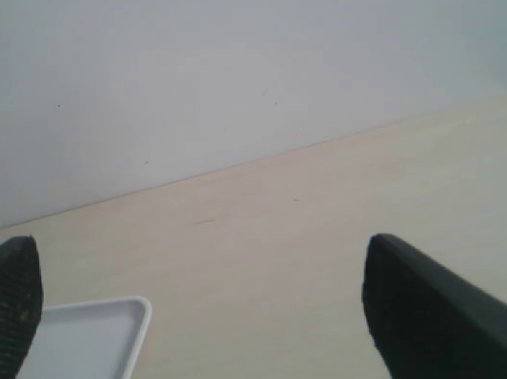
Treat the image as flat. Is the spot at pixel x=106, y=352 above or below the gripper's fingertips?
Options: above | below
below
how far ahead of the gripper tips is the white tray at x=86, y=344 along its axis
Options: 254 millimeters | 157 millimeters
254 millimeters
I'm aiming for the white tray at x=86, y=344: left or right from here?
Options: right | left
left
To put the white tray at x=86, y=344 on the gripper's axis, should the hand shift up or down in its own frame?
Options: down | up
down
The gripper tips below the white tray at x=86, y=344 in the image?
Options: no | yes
no
